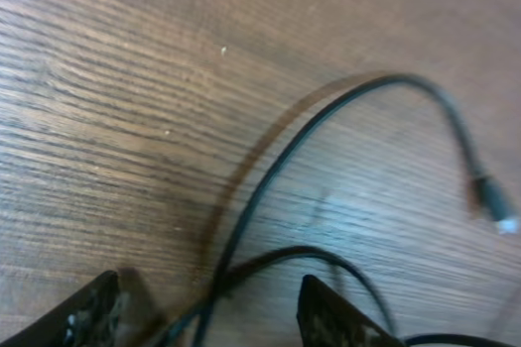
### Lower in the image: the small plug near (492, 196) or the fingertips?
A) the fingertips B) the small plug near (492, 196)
A)

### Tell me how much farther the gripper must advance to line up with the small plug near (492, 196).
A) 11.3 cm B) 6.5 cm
B)

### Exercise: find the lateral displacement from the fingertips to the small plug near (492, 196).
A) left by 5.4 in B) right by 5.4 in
B)

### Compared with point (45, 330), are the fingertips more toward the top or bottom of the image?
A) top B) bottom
A)

